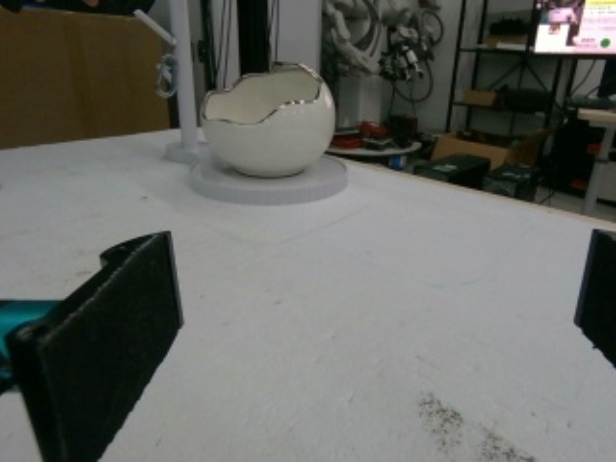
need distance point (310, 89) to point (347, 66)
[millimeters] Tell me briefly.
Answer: My estimate is 2530 mm.
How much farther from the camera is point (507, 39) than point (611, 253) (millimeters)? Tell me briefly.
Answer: Depth difference is 2681 mm.
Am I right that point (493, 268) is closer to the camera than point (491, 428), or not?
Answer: No.
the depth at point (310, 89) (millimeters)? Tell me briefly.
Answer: I'd say 422 mm.
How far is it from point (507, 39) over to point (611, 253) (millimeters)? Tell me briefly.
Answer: 3256 mm
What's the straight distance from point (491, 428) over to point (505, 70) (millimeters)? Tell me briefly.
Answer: Roughly 3400 mm.
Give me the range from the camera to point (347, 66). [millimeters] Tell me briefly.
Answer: It's 2754 mm away.
